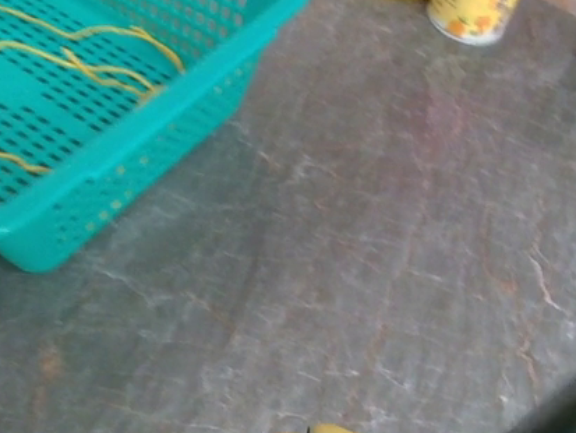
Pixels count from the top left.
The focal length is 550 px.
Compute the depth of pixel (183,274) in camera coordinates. 33.6 centimeters
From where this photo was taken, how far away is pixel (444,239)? 37.4 centimeters
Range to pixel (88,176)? 24.3 centimeters
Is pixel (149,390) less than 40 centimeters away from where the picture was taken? yes
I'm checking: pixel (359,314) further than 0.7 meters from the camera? no
